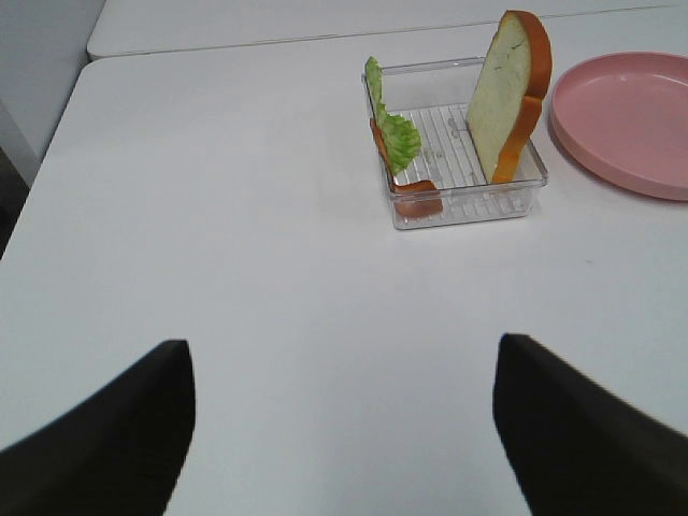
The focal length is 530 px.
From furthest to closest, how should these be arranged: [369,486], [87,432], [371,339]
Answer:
[371,339] → [369,486] → [87,432]

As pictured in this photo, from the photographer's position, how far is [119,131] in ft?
1.912

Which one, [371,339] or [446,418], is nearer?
[446,418]

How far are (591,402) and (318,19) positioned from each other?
0.715 meters

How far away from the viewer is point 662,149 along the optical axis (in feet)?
1.701

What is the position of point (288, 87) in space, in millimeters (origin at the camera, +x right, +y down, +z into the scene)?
(-63, -173, 625)

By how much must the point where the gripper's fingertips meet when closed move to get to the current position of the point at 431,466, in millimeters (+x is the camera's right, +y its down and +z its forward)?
(57, 116, 220)

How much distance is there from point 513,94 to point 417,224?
134 mm

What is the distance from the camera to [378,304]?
16.62 inches

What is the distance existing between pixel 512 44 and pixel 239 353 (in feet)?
1.098

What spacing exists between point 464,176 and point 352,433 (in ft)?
0.889

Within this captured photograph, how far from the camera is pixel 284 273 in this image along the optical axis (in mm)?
446

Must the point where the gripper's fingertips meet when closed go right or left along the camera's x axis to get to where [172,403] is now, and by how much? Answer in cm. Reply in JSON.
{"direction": "left", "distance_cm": 3.4}

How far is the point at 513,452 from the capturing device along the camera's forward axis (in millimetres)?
111

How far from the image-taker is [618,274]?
43.2cm

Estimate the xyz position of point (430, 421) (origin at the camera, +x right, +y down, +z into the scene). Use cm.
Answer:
(6.0, 12.6, 35.9)

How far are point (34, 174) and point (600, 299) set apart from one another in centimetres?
57.3

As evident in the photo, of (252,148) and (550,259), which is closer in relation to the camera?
(550,259)

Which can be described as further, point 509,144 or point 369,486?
point 509,144

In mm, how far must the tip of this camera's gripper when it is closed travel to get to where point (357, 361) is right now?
277

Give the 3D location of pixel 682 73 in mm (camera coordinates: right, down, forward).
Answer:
(363, -172, 572)

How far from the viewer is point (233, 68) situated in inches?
25.81

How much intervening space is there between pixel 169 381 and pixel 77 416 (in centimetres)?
2.1

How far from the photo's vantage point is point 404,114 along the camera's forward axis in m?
0.584

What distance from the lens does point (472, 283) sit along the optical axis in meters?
0.433

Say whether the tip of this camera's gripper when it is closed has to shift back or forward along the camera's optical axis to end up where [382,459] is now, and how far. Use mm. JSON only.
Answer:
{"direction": "forward", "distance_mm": 224}

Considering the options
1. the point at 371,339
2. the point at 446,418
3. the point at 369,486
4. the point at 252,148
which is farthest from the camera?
the point at 252,148
